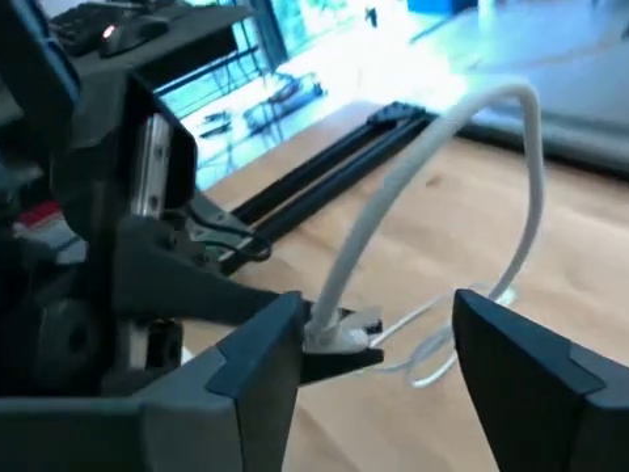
Measured from the camera, the closer of point column 485, row 146 and point column 329, row 89 is point column 485, row 146.
In the comparison between point column 456, row 424 and point column 456, row 240, the closer to the camera is point column 456, row 424.
Seen from the camera, point column 16, row 375 lies at a depth of 0.118 meters.
